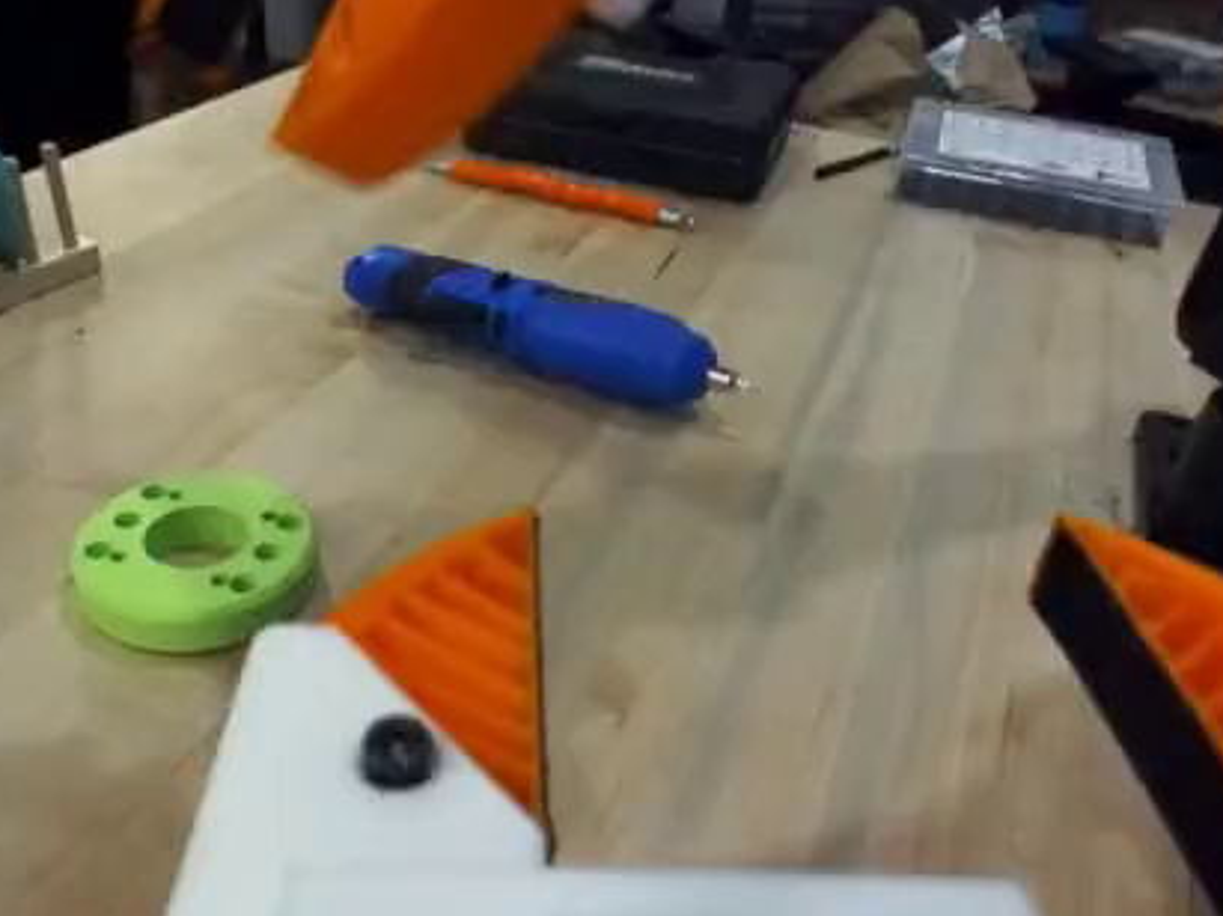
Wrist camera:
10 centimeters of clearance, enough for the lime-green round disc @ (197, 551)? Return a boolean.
true
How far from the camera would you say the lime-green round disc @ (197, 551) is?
roughly 423 millimeters
